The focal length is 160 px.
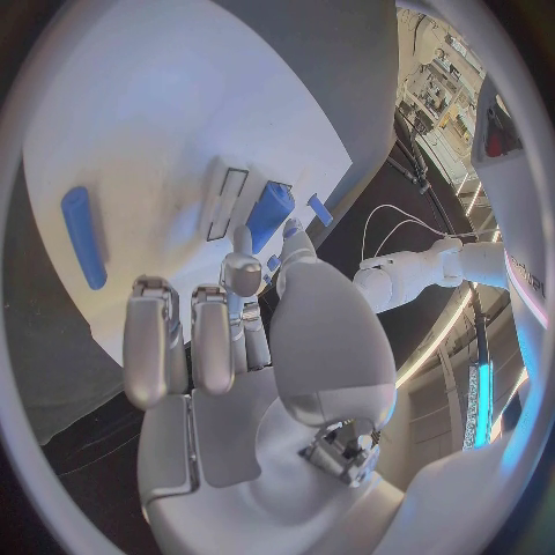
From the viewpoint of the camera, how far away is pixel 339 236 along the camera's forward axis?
73.3 centimetres

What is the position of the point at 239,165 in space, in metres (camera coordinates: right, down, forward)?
(-0.024, -0.067, 0.105)

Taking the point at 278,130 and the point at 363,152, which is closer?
the point at 278,130

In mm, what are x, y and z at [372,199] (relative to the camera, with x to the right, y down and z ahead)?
(466, -286, 594)

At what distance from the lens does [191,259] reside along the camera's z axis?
0.14 metres

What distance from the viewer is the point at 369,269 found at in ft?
1.11

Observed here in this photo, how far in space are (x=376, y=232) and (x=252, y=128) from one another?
73.0cm

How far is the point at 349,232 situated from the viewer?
0.70 metres

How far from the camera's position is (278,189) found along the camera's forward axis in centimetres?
11.9

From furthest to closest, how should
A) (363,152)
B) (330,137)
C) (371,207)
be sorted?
(371,207) > (363,152) > (330,137)

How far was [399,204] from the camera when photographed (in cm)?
52.6

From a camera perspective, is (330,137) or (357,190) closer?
(330,137)

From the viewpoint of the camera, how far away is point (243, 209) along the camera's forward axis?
124 millimetres

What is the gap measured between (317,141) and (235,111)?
10.9cm

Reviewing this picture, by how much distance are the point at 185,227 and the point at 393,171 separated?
2.663 ft

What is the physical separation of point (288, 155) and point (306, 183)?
2.73 inches

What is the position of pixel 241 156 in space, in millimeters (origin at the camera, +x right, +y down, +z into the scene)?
(-22, -70, 99)

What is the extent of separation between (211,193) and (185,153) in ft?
0.11

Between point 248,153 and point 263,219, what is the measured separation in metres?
0.04

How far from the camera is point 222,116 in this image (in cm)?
6.9

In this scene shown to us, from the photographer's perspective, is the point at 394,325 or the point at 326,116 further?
the point at 394,325

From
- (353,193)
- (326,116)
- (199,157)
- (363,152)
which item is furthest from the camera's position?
(353,193)

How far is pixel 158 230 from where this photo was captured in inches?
3.56
